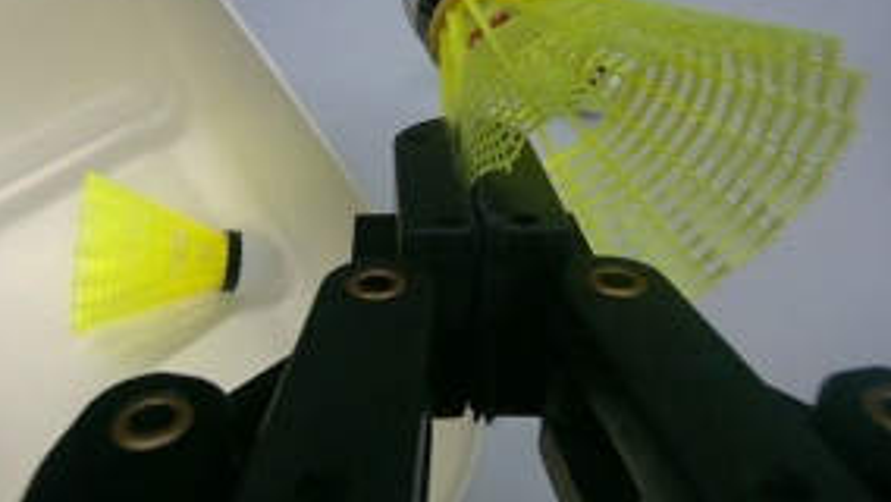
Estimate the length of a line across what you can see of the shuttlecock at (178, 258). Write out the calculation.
Actual span ≈ 8.4 cm
Opposite edges: (76, 251), (274, 265)
Span in the image = √((274 − 76)² + (265 − 251)²) = 198 px
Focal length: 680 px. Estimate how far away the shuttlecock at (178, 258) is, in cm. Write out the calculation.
Depth = focal length × actual span ÷ span in the image = 680 × 8.4 ÷ 198 = 28.8 cm
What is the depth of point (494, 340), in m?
0.087
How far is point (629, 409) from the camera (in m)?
0.060
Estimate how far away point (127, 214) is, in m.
0.266
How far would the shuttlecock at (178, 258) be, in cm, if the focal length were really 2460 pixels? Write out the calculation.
Depth = focal length × actual span ÷ span in the image = 2460 × 8.4 ÷ 198 = 104.4 cm
